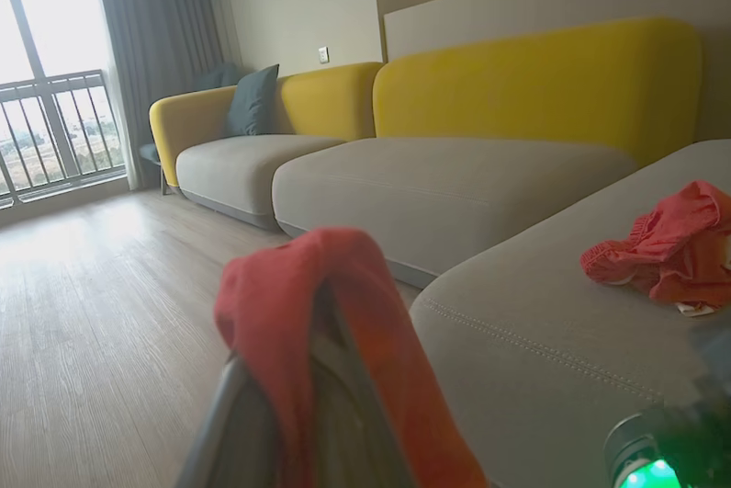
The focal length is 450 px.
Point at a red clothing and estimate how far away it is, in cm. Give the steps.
Location: (684, 259)
Opposite edges: (657, 205), (692, 305)
Size in the image = √((692 - 657)² + (305 - 205)²) = 106 px
Actual size ≈ 11.2 cm
Distance = focal length · actual size / size in the image = 450 · 11.2 / 106 = 47.5 cm
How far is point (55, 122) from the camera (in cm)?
331.5
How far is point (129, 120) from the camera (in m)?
3.301
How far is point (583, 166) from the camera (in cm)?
106.9
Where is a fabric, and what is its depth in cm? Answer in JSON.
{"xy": [557, 353], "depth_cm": 49.0}
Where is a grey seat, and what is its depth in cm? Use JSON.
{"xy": [227, 167], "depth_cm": 206.9}
